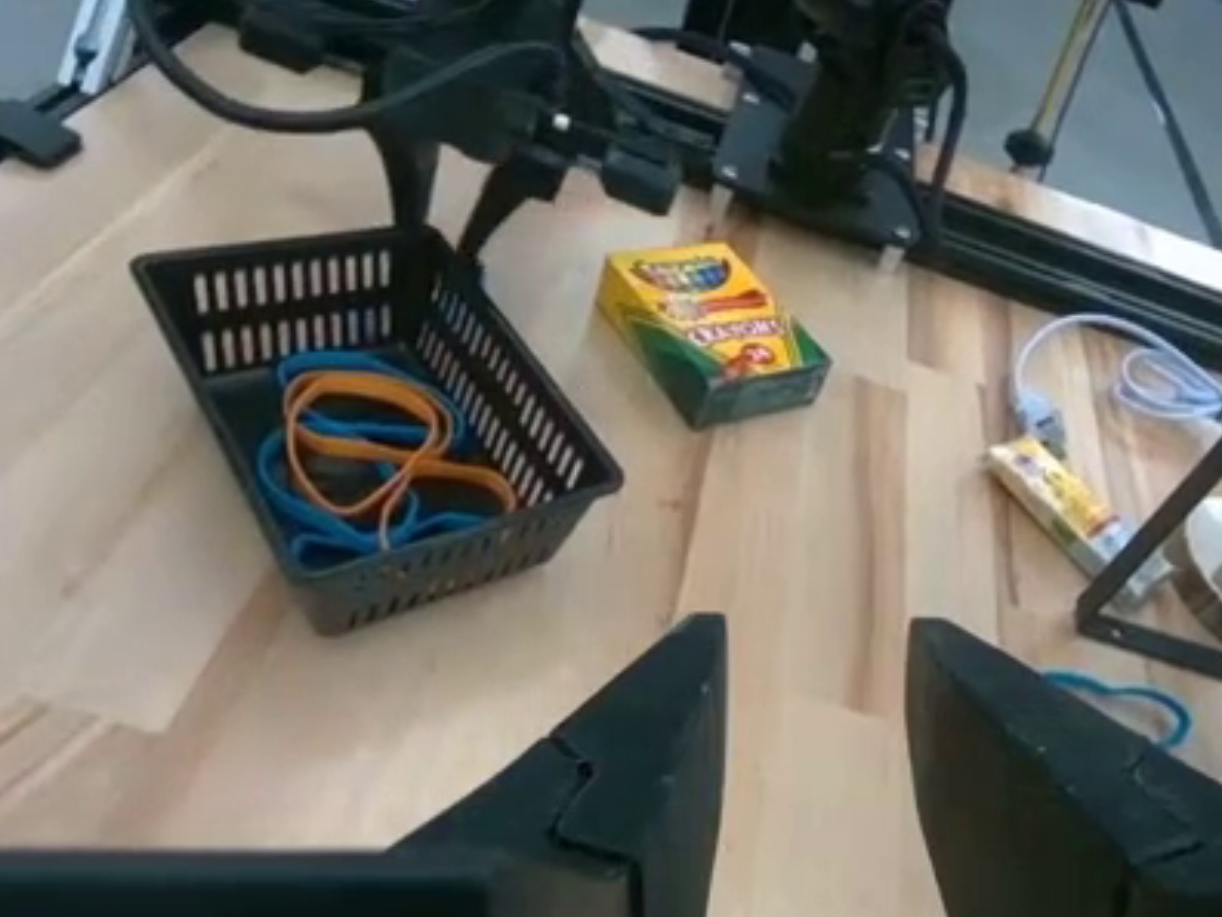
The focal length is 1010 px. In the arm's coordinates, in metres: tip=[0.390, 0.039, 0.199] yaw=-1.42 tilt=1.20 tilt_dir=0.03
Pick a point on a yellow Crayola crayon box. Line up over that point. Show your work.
Yellow Crayola crayon box: at (732, 356)
Where the gripper would land: below the picture
Offset right in the picture ≈ 0.038 m
Offset up in the picture ≈ 0.302 m
Picture right, in the arm's axes = (cos(yaw), sin(yaw)) = (cos(-1.42), sin(-1.42)) = (0.150, -0.989)
Picture up, in the arm's axes = (-sin(yaw), cos(yaw)) = (0.989, 0.150)
Move = offset right × picture right + offset up × picture up = 0.038 × (0.150, -0.989) + 0.302 × (0.989, 0.150) = (0.304, 0.008) m
Goal = tip + move = (0.390, 0.039) + (0.304, 0.008) = (0.694, 0.047) m
Length of the move = √(0.304² + 0.008²) = 0.304 m
Already lined up (within 0.02 m)? 0.304 ≥ 0.02, so no
